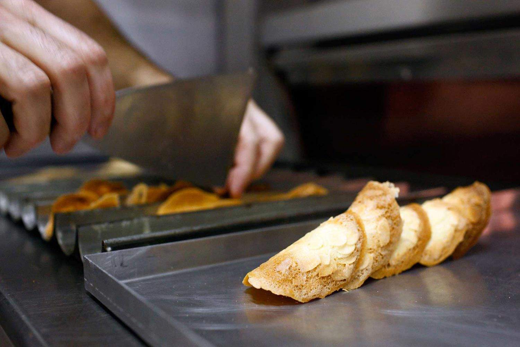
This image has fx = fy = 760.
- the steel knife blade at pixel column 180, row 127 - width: 0.10 metres
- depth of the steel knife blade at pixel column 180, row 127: 0.72 metres
